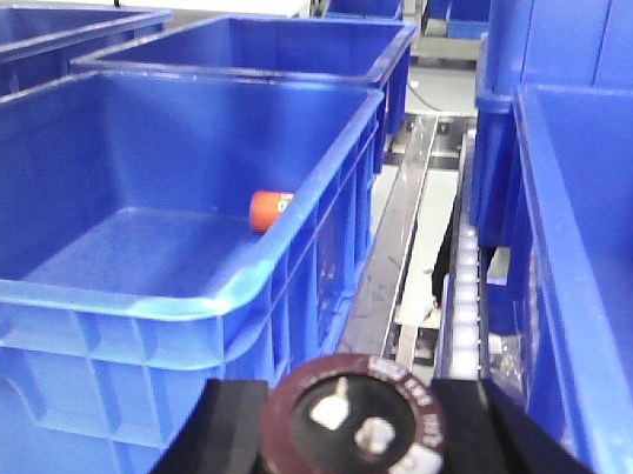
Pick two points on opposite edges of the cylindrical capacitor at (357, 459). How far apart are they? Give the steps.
True span: about 2.5 cm
Edge pixels: (262, 459), (441, 459)
Apparent span = 441 - 262 = 179 px
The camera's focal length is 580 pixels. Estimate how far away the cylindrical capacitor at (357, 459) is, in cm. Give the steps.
Depth = focal length * true span / apparent span = 580 * 2.5 / 179 = 8.1 cm
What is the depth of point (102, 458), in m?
0.289
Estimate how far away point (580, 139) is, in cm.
56.0
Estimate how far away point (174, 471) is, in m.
0.083
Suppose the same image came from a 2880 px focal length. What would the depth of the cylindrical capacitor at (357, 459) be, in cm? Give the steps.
Depth = focal length * true span / apparent span = 2880 * 2.5 / 179 = 40.2 cm
